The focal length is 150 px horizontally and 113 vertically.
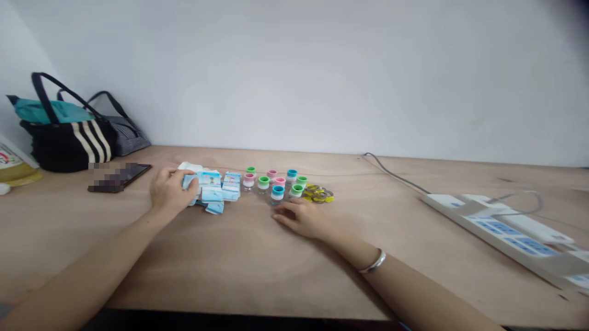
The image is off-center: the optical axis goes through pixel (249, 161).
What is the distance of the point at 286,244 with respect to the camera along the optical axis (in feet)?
0.894

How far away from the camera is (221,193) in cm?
33.5

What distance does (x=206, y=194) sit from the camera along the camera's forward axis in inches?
12.61

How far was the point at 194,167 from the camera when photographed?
1.367 feet

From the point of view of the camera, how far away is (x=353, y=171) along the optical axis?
1.841 feet

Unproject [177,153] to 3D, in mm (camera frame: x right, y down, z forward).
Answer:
(-288, -45, 587)

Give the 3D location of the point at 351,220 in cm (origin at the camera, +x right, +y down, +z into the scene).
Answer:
(23.8, 18.1, 34.6)

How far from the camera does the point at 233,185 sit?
1.218ft

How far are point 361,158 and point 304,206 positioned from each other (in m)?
0.562

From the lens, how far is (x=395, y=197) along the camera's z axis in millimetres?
424

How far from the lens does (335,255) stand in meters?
0.258

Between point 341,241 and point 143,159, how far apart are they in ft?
2.114

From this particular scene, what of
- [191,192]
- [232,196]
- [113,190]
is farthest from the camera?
[113,190]

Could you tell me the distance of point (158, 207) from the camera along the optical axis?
25.6 cm

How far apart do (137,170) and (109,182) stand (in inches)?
3.57

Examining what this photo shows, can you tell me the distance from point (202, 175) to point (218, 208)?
114mm

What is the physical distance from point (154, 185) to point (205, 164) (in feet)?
0.872

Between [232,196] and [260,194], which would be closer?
[232,196]

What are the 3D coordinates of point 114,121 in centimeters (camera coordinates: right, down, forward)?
(-49.2, -19.7, 53.4)

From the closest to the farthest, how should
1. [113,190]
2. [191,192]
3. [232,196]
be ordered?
[191,192] → [232,196] → [113,190]

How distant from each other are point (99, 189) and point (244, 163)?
42.7 cm

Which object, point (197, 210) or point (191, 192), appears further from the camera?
point (197, 210)
